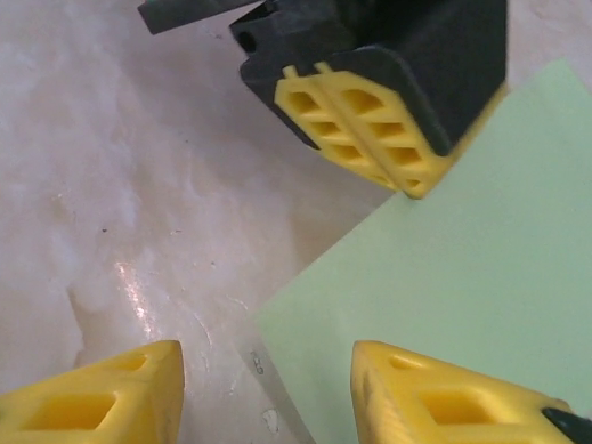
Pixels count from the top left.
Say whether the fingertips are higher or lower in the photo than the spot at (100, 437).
higher

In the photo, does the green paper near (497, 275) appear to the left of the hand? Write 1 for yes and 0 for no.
0

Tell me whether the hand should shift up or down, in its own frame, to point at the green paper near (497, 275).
down

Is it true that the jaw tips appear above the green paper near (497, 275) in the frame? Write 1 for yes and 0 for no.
0

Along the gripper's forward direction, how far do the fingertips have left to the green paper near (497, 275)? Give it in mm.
66 millimetres

